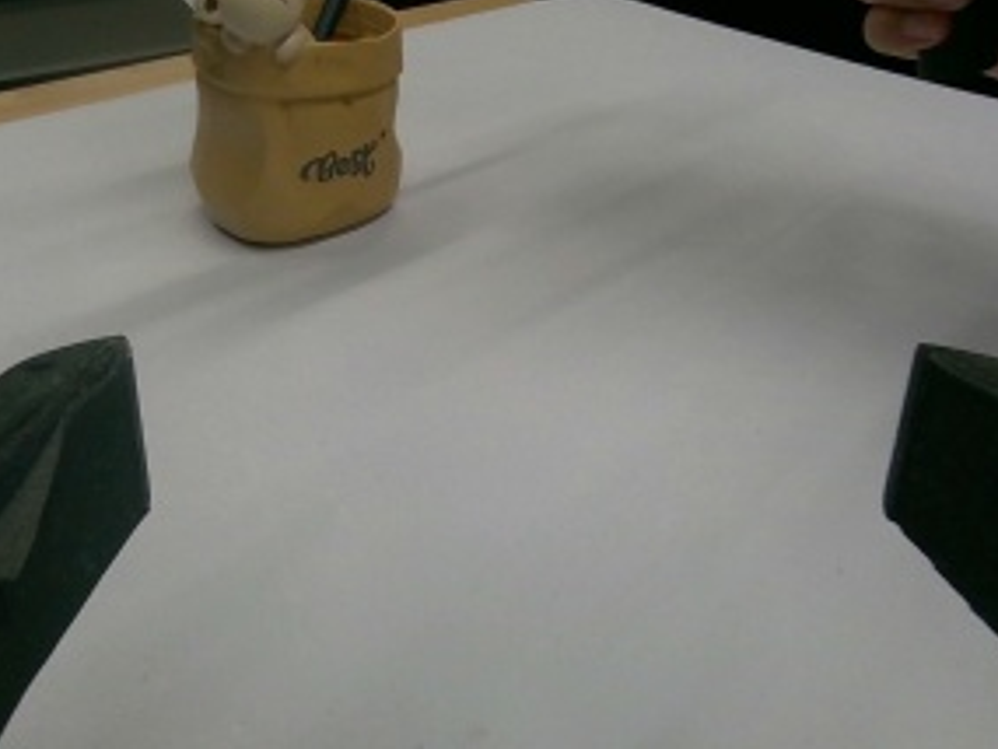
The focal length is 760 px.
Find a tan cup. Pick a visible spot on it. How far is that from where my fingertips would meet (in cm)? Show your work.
Where the fingertips would meet: pixel (503, 380), depth ≈ 11.4 cm
Tan cup: pixel (295, 148), depth ≈ 27.5 cm
Ahead = object depth - fingertip depth = 27.5 - 11.4 = 16.1 cm
Right of the fingertips ≈ -6.1 cm
Down from the fingertips ≈ -7.3 cm
Distance = sqrt(ahead^2 + right^2 + down^2) = sqrt(16.1^2 + (-6.1)^2 + (-7.3)^2) = 18.7 cm
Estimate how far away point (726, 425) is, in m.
0.236
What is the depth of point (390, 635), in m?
0.172
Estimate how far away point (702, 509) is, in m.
0.208
